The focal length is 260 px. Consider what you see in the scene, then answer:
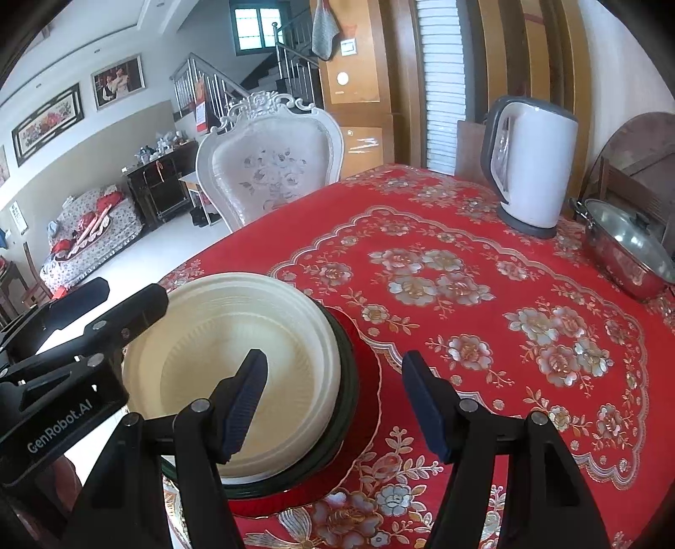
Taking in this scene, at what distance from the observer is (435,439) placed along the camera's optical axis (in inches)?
2.71

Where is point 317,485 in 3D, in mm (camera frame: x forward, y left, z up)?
(120, 10, -116)

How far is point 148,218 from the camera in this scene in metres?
2.394

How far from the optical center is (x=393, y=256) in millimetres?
349

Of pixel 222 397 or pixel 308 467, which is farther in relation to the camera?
pixel 308 467

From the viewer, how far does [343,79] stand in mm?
893

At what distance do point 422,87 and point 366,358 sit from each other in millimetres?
1093

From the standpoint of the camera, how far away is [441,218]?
42.1 cm

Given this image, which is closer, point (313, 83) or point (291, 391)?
point (291, 391)

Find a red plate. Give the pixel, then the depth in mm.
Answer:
(371, 371), 178 mm

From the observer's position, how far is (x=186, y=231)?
7.455 feet

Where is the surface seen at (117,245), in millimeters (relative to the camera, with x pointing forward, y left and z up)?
(2183, 2469, 475)

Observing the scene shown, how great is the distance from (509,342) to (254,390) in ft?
0.830

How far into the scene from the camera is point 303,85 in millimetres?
2549

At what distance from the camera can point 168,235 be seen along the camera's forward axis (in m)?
2.280

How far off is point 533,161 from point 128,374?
55.4 cm

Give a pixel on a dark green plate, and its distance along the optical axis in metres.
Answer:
(348, 380), 0.153 metres

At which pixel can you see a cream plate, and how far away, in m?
(312,338), 0.169 m

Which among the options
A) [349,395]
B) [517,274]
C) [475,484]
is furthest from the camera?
[517,274]

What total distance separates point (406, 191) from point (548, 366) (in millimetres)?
446
